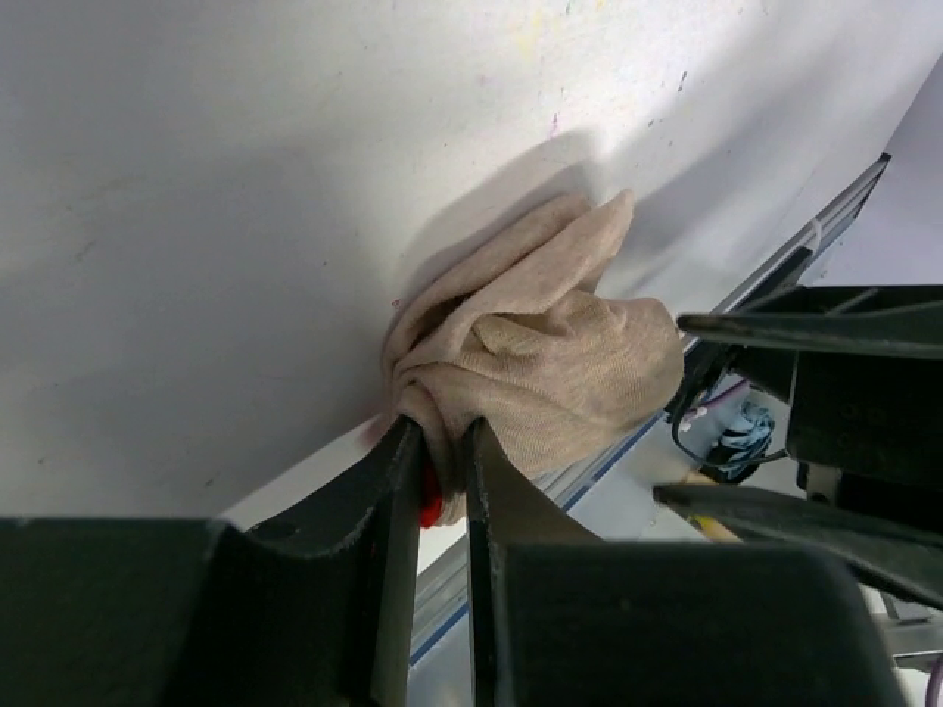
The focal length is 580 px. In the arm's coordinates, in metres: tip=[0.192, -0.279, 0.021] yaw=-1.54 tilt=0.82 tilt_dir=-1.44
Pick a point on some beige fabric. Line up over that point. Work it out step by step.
Beige fabric: pixel (509, 342)
Spot straight below the gripper: (446, 425)
Error right in the image: about 0.020 m
Error up in the image: about 0.018 m
Image right, in the arm's axes = (cos(yaw), sin(yaw)) = (cos(-1.54), sin(-1.54)) = (0.031, -1.000)
Image up, in the arm's axes = (-sin(yaw), cos(yaw)) = (1.000, 0.031)
Move = error right * image right + error up * image up = 0.020 * (0.031, -1.000) + 0.018 * (1.000, 0.031) = (0.019, -0.019) m
Goal = tip + move = (0.192, -0.279) + (0.019, -0.019) = (0.211, -0.298) m
Distance to move = sqrt(0.019^2 + (-0.019)^2) = 0.027 m
Lined up before the move (within 0.02 m)? 0.027 >= 0.02, so no
